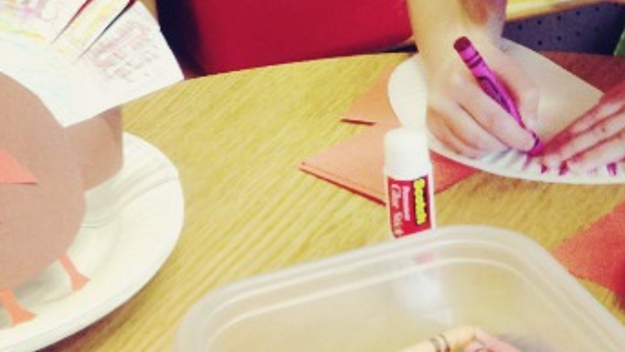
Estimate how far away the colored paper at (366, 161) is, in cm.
91.0
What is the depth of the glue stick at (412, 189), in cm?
75.7
